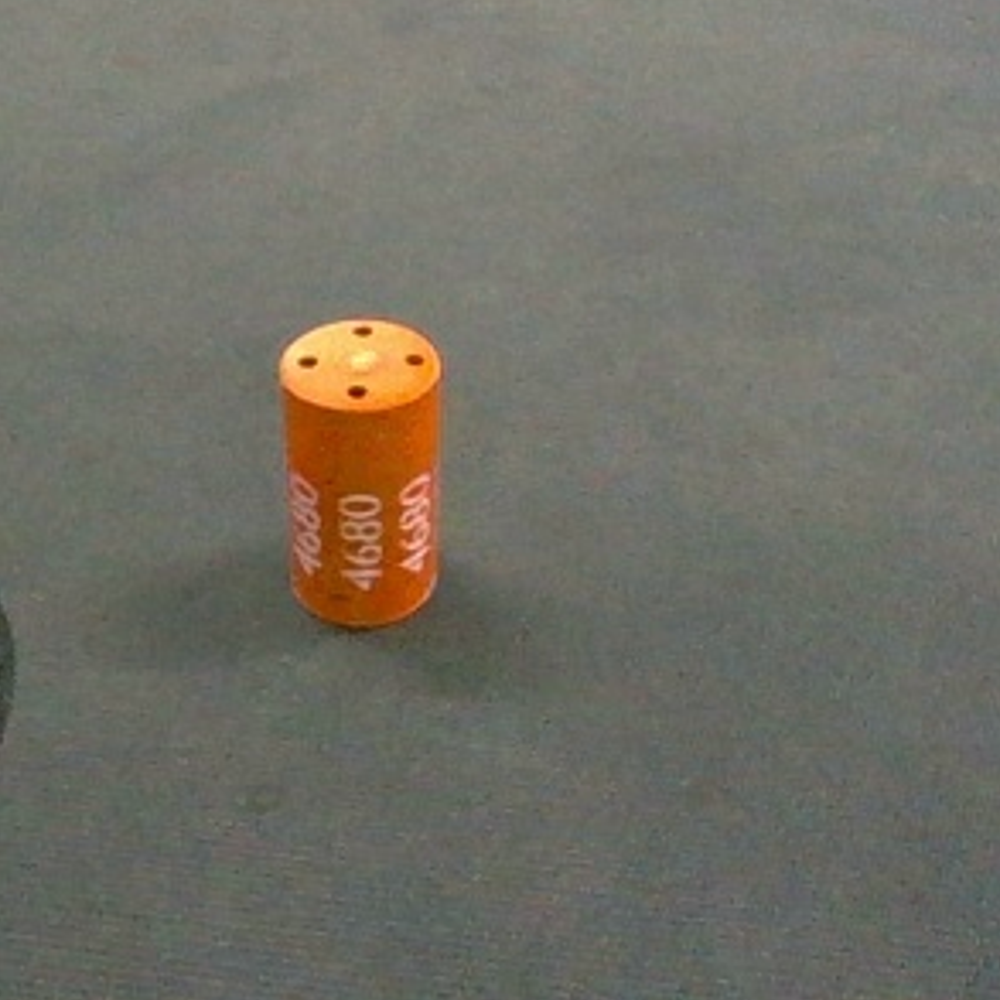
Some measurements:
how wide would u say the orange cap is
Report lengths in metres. around 0.043 meters
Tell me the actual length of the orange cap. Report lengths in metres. around 0.092 meters
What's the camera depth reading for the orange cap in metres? around 0.373 meters
